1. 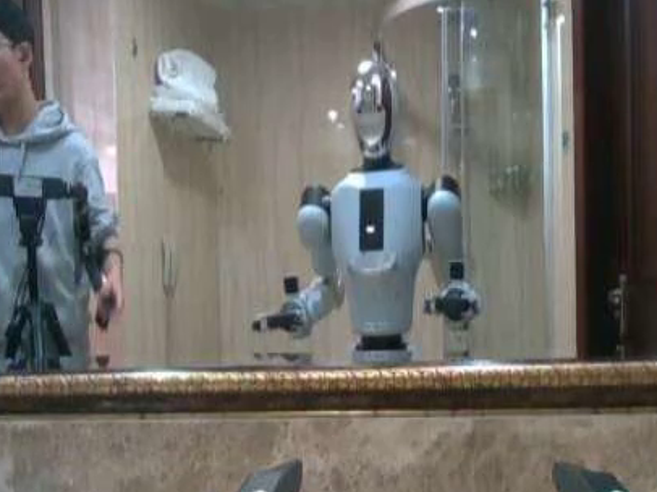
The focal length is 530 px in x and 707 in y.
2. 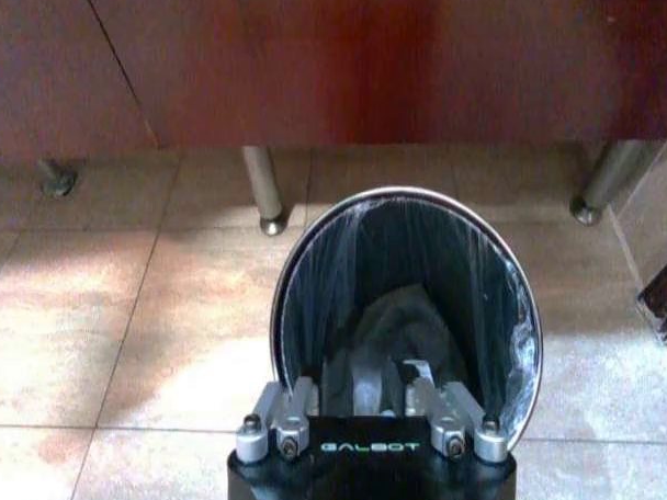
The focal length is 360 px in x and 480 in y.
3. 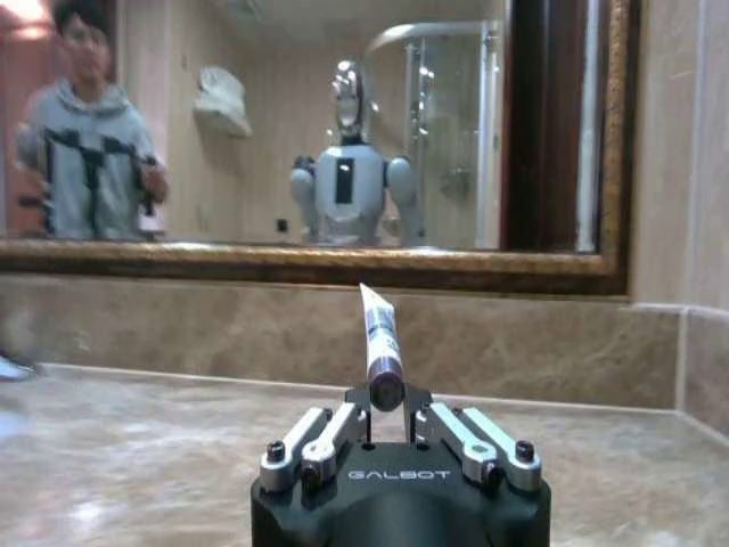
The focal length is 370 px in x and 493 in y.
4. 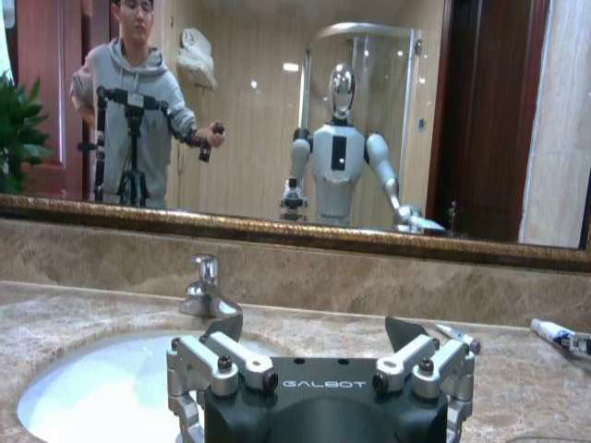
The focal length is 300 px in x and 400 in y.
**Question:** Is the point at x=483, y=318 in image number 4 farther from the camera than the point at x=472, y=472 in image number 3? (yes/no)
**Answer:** yes

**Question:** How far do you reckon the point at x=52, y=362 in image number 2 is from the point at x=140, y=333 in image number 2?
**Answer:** 0.15m

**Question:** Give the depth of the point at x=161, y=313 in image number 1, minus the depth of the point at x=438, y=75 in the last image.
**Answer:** 0.68m

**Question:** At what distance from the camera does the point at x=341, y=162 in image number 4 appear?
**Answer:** 0.75m

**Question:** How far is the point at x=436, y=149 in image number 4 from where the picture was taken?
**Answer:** 1.97m

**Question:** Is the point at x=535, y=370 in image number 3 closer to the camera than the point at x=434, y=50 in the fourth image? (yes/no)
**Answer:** yes

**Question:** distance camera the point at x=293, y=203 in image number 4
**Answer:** 0.69m

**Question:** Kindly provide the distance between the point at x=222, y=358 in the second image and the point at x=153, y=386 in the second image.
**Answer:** 0.11m

